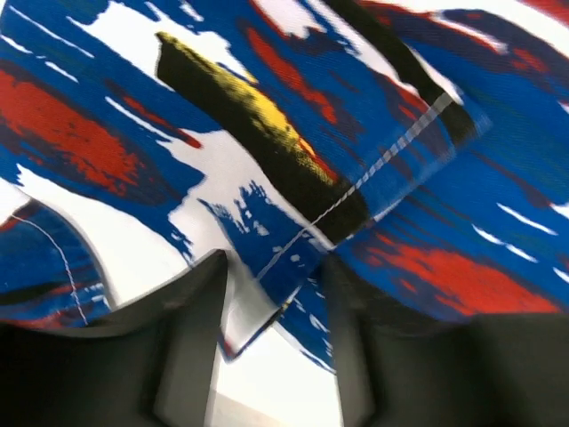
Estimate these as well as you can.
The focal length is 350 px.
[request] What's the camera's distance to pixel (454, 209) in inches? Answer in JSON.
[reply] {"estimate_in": 5.2}
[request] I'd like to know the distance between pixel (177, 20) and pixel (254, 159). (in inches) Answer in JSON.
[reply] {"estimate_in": 2.5}
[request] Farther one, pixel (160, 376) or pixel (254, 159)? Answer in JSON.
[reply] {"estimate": "pixel (254, 159)"}
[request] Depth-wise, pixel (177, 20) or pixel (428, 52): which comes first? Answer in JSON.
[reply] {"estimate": "pixel (428, 52)"}
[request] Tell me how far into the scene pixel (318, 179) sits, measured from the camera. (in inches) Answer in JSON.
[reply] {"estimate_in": 5.4}
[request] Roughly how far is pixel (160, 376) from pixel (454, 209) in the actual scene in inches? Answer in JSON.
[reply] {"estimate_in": 4.6}
